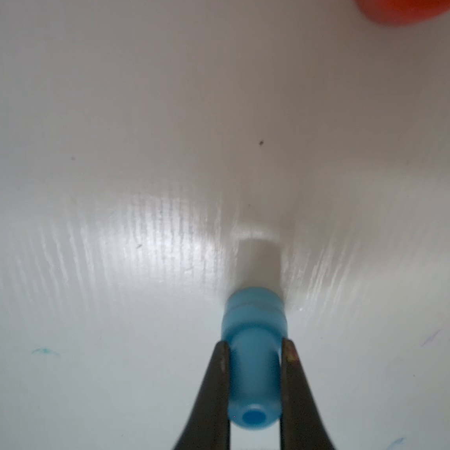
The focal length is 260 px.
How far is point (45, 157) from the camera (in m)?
0.080
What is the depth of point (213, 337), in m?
0.118
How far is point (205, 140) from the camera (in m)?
0.082
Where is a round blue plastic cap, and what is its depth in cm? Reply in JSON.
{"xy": [255, 326], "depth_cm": 9.7}
